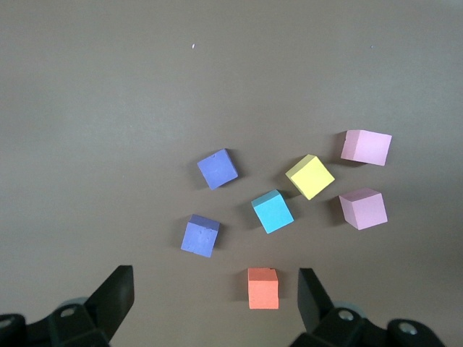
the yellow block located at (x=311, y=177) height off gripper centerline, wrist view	2.7 cm up
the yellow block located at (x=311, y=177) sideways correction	15.9 cm to the right
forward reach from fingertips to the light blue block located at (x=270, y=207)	38.2 cm
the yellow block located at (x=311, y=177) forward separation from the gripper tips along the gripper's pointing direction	38.1 cm
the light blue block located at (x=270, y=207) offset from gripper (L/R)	8.2 cm to the right
